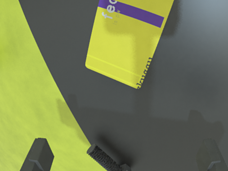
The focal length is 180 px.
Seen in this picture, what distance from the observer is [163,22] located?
4.82 inches

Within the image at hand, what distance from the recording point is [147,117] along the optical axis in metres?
0.17

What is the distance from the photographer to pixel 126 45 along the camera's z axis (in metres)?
0.14

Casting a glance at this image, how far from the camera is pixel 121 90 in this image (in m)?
0.16

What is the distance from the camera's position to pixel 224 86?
0.13 meters

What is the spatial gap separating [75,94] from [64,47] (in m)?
0.05

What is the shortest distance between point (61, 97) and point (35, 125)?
88 mm

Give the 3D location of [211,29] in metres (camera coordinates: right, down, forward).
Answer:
(0.070, -0.041, 0.112)

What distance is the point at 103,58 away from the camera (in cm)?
15.4

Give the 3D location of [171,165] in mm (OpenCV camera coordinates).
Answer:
(66, 93, 188)

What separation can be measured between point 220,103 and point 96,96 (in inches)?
4.52

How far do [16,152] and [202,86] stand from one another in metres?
0.37

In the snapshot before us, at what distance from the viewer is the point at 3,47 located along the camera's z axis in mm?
197

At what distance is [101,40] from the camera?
0.15 m

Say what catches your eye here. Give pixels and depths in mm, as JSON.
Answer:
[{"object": "card", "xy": [127, 28], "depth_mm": 134}, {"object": "bolt", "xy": [110, 165], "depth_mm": 198}]
